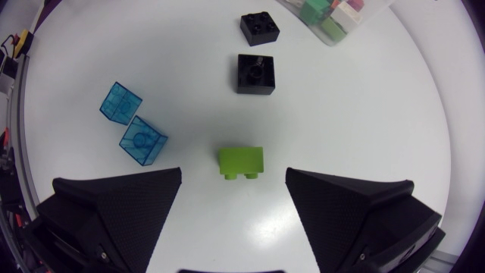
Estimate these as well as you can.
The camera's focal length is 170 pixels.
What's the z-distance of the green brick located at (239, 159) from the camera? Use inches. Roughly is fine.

5

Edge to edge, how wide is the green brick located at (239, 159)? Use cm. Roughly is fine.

2

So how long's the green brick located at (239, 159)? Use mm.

31

